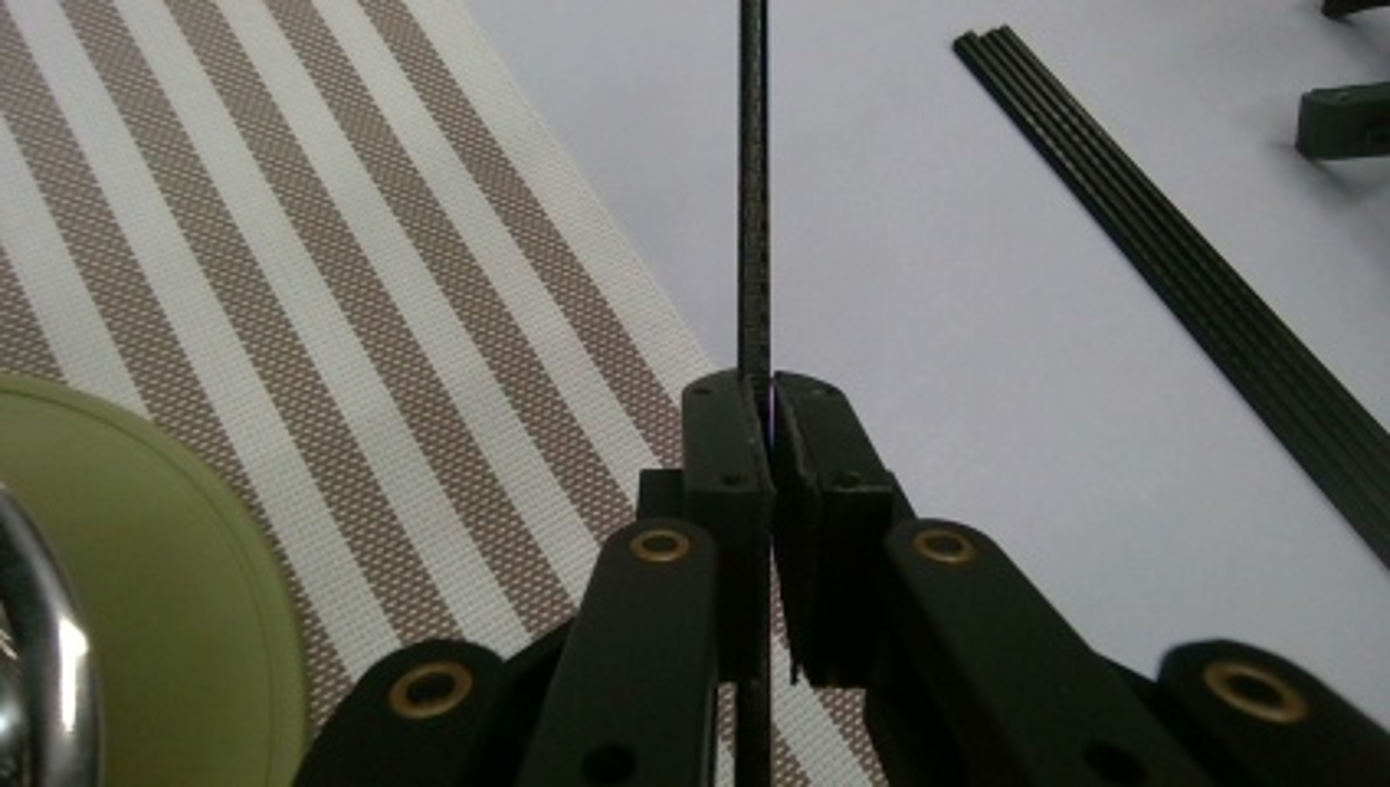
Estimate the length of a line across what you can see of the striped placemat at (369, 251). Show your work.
True size ≈ 12.0 cm
Edge pixels: (139, 412), (545, 129)
Apparent size = √((545 − 139)² + (412 − 129)²) = 495 px
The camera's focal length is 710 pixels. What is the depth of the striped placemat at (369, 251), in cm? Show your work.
Distance = focal length × true size / apparent size = 710 × 12.0 / 495 = 17.2 cm
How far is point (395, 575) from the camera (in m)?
0.153
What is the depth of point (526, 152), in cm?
19.6
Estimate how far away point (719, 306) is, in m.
0.190
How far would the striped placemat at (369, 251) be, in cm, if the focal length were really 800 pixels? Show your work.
Distance = focal length × true size / apparent size = 800 × 12.0 / 495 = 19.4 cm
